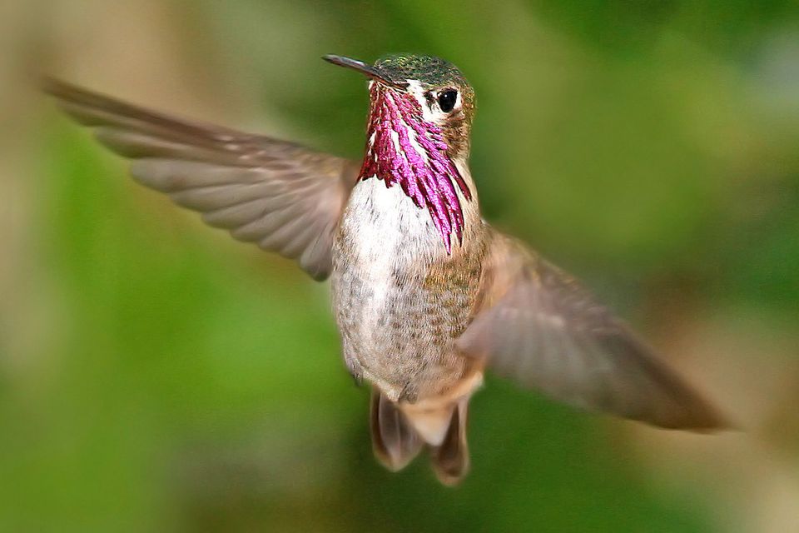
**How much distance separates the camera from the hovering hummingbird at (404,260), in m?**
0.200 m.

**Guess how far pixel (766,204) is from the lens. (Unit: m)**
0.286 m.

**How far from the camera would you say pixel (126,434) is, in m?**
0.245 m.

